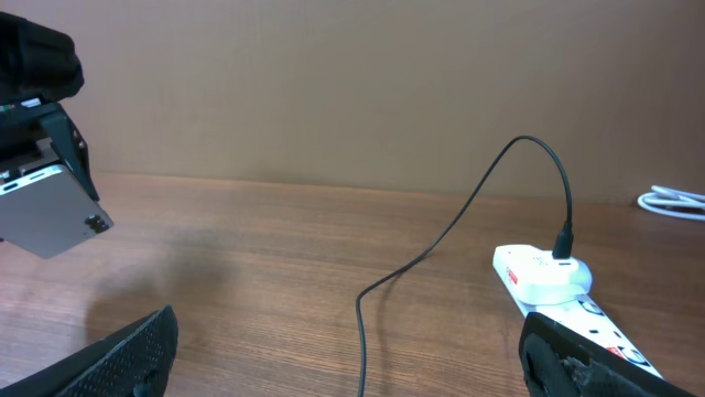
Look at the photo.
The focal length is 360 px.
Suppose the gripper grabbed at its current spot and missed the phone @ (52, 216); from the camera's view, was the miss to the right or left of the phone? right
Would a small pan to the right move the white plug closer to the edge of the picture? no
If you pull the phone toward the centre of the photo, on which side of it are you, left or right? right
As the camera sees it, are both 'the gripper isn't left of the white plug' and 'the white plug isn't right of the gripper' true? no
